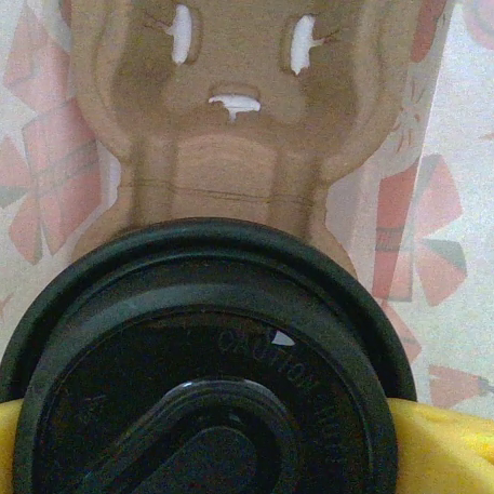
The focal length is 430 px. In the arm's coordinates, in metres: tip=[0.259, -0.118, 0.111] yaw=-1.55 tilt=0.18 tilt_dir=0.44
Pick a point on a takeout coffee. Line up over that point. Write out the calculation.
Takeout coffee: at (208, 346)
Going straight down, the gripper lands at: (204, 417)
Gap right in the picture ≈ 0.001 m
Gap up in the picture ≈ 0.023 m
Picture right, in the arm's axes = (cos(yaw), sin(yaw)) = (cos(-1.55), sin(-1.55)) = (0.021, -1.000)
Picture up, in the arm's axes = (-sin(yaw), cos(yaw)) = (1.000, 0.021)
Move = gap right * picture right + gap up * picture up = 0.001 * (0.021, -1.000) + 0.023 * (1.000, 0.021) = (0.023, -0.001) m
New position = tip + move = (0.259, -0.118) + (0.023, -0.001) = (0.282, -0.119) m
Distance to move = sqrt(0.023^2 + (-0.001)^2) = 0.023 m
Lined up before the move (within 0.02 m)? 0.023 >= 0.02, so no
